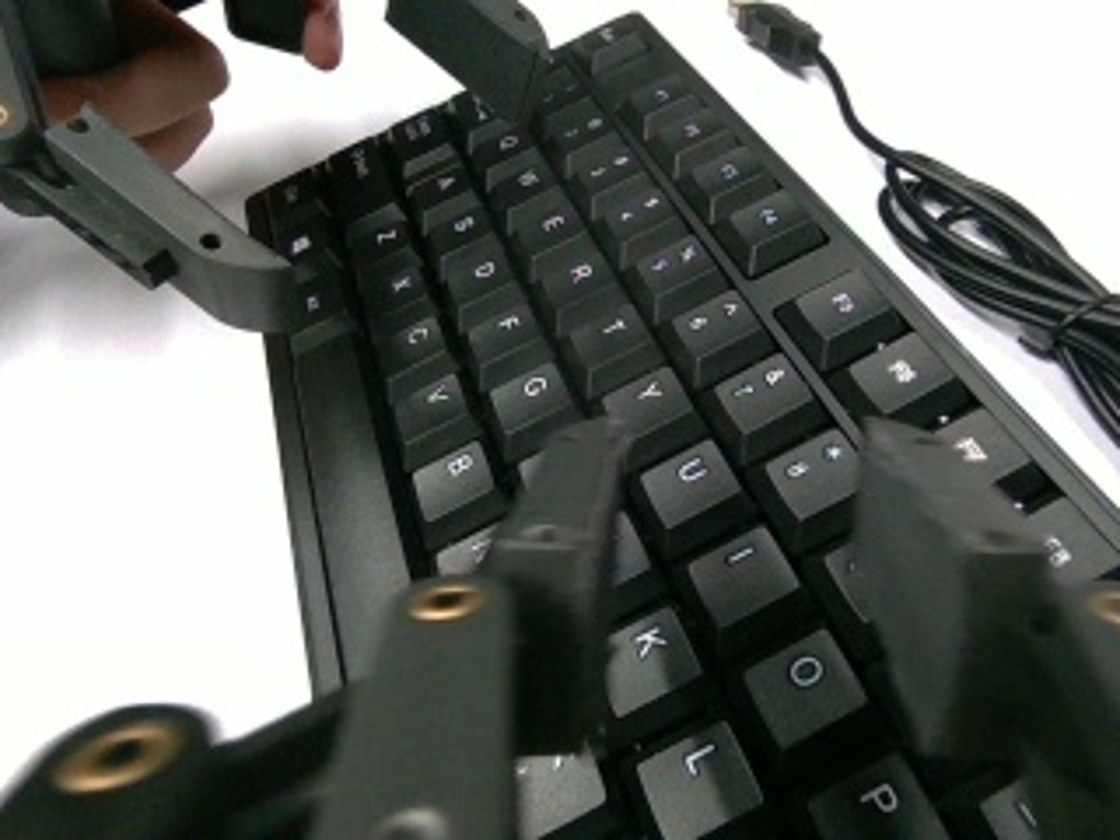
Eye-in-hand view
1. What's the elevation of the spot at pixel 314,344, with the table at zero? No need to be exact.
Its height is 17 mm.
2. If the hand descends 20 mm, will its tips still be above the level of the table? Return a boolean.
True
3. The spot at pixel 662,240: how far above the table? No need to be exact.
Its height is 19 mm.
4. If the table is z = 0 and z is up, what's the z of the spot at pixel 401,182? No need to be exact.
Its height is 15 mm.
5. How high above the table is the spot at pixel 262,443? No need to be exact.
It's 0 mm up.
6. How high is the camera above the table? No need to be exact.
The camera is at 133 mm.
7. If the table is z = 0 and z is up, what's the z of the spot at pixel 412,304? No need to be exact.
Its height is 18 mm.
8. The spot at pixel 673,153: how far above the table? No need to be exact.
It's 21 mm up.
